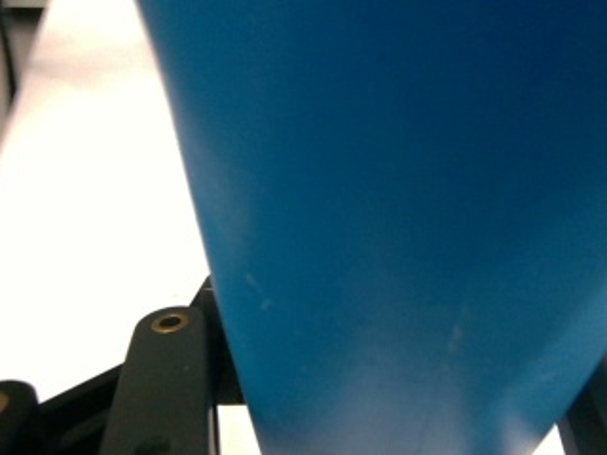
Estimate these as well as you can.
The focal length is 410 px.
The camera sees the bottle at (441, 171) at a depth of 3.9 cm.
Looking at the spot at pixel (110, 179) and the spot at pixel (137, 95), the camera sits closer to the spot at pixel (110, 179).
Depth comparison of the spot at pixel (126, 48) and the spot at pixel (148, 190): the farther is the spot at pixel (126, 48).
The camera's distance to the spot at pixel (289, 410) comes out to 7.0 cm.
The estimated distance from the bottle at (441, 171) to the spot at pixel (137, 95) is 39.8 cm.
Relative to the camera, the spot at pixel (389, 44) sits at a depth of 3.3 cm.
